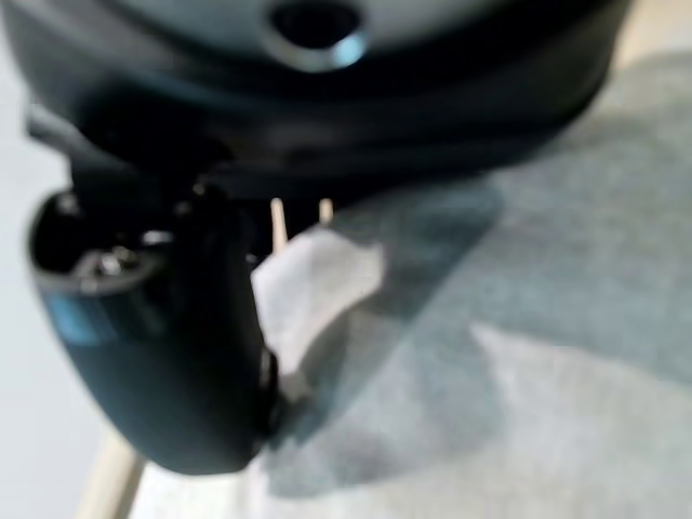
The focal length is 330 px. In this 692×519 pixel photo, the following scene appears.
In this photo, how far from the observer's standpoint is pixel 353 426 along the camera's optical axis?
8.8 centimetres

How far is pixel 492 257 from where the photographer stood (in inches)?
4.13

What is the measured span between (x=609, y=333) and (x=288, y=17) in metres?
0.090

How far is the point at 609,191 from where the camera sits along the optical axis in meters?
0.106

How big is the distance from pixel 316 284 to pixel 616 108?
0.443 ft

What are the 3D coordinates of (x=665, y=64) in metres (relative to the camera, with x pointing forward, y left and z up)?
(0.138, -0.139, 0.089)

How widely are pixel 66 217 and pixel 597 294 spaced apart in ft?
0.406

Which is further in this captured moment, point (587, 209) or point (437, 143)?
point (587, 209)

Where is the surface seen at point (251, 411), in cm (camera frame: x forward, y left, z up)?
(8.6, 2.4, -3.7)

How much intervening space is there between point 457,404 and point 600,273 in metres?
0.055

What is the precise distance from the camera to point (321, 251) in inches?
5.14

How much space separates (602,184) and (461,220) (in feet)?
0.152

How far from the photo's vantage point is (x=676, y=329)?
2.75 inches

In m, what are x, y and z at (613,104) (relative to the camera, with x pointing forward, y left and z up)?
(0.128, -0.106, 0.065)

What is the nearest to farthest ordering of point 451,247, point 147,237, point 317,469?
1. point 147,237
2. point 317,469
3. point 451,247

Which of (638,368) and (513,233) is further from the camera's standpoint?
(513,233)

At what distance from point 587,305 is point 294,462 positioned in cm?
9.0

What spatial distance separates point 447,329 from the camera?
95 millimetres

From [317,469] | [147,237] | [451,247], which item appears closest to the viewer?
[147,237]

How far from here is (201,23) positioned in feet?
0.146

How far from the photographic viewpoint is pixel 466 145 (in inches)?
2.51

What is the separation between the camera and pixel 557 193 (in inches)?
4.39

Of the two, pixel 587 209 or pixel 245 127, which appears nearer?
pixel 245 127
